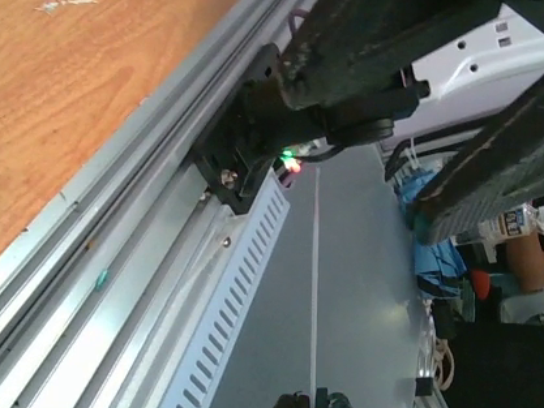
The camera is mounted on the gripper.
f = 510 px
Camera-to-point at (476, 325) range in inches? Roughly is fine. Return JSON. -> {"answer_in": 59}
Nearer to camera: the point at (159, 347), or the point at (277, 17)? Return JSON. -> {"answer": "point at (159, 347)"}
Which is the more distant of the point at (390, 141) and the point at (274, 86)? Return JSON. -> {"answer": "point at (390, 141)"}
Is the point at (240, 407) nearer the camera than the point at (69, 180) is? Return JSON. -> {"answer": false}
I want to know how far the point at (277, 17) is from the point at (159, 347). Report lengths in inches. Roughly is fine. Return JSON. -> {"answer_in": 15}
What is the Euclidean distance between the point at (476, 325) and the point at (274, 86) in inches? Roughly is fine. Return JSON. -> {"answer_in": 52}
